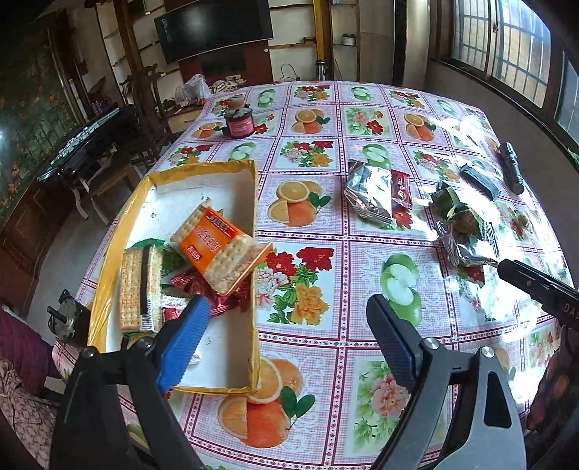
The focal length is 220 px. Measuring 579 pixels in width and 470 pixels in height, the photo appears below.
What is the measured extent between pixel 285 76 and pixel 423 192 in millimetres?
2326

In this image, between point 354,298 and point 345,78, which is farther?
point 345,78

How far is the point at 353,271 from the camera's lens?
0.224m

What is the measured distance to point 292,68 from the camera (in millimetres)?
1819

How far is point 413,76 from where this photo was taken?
1.352 meters

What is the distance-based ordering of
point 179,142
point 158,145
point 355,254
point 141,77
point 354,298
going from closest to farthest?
point 354,298 → point 355,254 → point 179,142 → point 141,77 → point 158,145

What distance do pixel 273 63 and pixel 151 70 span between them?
1296 millimetres

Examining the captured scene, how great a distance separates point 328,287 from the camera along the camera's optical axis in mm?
217

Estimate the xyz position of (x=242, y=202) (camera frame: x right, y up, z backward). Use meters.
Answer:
(-0.062, 0.049, -0.298)

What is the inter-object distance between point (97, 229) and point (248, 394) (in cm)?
201.7

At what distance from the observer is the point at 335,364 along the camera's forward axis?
0.556 feet

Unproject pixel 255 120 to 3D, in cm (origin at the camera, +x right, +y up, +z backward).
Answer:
(-7.4, 27.3, -46.1)

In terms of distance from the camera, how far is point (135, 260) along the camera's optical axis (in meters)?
0.191

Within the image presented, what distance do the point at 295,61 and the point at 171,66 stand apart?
1.424 meters

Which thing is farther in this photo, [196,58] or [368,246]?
[196,58]

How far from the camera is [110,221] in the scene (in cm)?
118.1

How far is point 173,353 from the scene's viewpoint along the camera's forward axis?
6.9cm

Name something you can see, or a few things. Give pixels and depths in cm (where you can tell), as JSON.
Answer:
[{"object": "yellow-rimmed box", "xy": [250, 203]}, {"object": "dark jar", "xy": [239, 123], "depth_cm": 39.5}, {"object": "orange cracker pack", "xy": [214, 250], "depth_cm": 19.6}]
